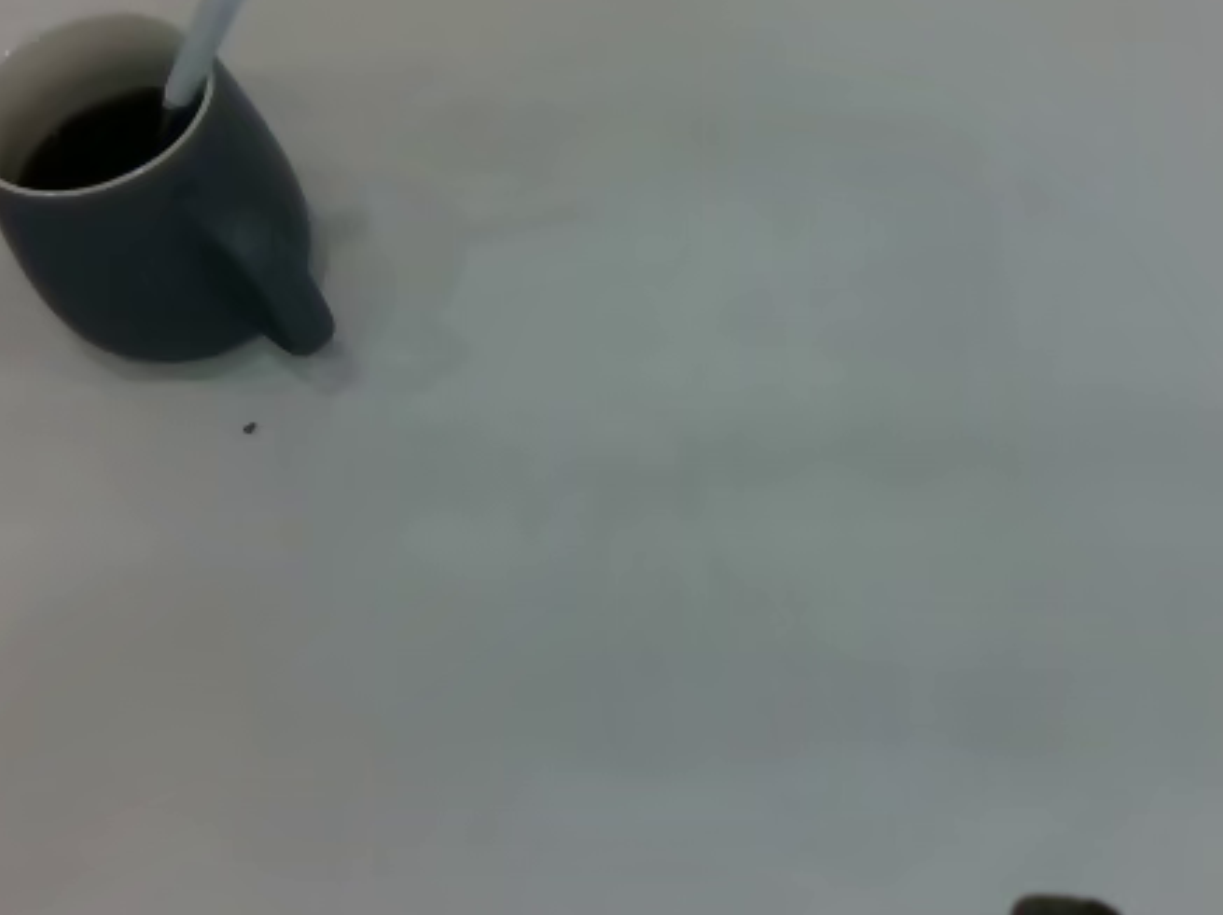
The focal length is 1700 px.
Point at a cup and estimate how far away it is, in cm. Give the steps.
Location: (138, 244)
Edges: (24, 269), (276, 143)
Size in pixels = sqrt((276 - 24)^2 + (269 - 143)^2) = 282 px
Real size ≈ 9.3 cm
Distance from the camera = focal length * real size / size in pixels = 1700 * 9.3 / 282 = 56.1 cm
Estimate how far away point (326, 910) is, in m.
0.50
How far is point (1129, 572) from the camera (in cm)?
53.7
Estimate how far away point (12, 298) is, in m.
0.62
